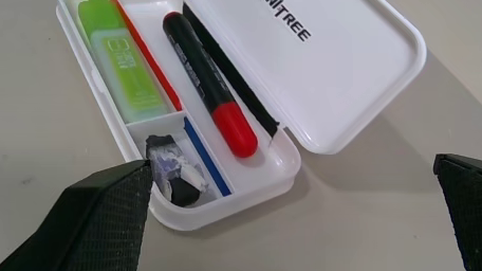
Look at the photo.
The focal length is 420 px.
### Width of the red marker seen at (207, 86) please. Reply in plain English.
From the image, the width of the red marker seen at (207, 86) is estimated at 2.0 centimetres.

### So how far is the red marker seen at (207, 86) from the light-green marker seen at (123, 61)? Reply in plain English.
The segment joining the red marker seen at (207, 86) and the light-green marker seen at (123, 61) has a length of 5.7 centimetres.

